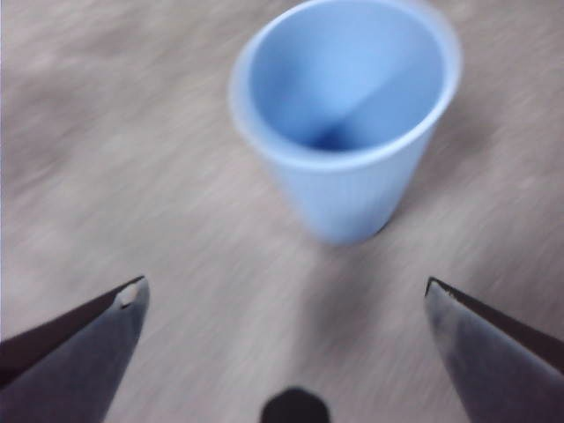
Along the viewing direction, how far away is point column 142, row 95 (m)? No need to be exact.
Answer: Its depth is about 0.31 m.
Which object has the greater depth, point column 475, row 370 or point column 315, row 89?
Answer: That's point column 315, row 89.
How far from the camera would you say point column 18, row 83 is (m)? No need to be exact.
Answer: 0.33 m or so.
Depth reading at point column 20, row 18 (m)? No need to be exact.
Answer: The depth is 0.38 m.
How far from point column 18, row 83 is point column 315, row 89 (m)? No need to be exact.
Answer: I'd say 0.29 m.
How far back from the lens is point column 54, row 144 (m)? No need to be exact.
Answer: It's 0.30 m away.
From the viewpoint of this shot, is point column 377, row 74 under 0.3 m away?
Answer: Yes.
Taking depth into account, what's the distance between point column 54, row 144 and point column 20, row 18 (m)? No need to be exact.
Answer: It comes to 0.18 m.
